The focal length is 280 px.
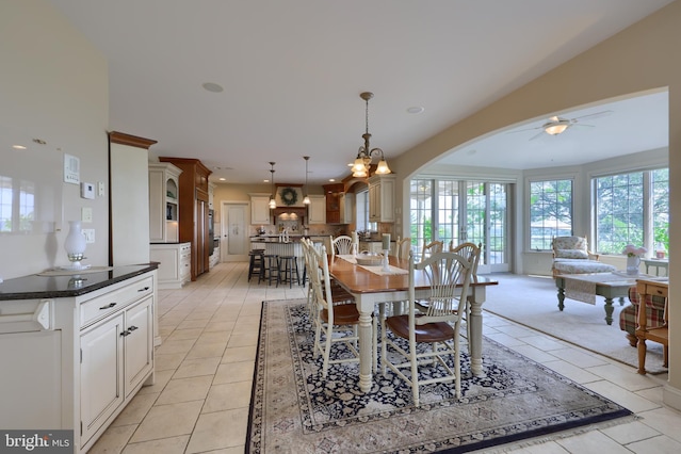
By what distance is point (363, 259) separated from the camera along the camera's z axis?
124 inches

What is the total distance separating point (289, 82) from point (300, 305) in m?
3.00

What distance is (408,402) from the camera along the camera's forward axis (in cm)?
188

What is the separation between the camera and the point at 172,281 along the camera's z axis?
5382 millimetres

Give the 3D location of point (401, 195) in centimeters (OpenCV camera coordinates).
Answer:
(127, -66, 578)

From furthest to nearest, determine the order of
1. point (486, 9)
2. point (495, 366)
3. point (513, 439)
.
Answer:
point (495, 366)
point (486, 9)
point (513, 439)

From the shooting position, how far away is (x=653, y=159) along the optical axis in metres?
5.12

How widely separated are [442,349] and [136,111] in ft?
15.1

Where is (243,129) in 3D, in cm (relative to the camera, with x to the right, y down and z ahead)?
(-151, -152, 428)

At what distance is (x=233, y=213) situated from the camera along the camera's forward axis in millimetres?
9512

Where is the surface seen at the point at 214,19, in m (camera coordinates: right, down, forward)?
(-0.90, -1.48, 1.97)

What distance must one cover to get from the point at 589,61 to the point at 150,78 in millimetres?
4031

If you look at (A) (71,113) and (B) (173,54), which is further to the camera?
(B) (173,54)

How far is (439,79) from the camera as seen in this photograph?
281 cm

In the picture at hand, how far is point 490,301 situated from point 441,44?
12.6ft

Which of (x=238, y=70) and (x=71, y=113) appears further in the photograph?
(x=238, y=70)

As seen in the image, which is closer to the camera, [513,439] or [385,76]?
[513,439]

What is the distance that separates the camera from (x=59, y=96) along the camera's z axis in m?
1.88

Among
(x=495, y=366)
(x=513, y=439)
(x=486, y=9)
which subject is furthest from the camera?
(x=495, y=366)

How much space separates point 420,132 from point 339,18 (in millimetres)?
2807

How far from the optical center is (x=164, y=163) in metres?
5.36

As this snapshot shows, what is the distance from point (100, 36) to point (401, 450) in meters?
3.52

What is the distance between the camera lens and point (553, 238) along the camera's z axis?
6.12 m
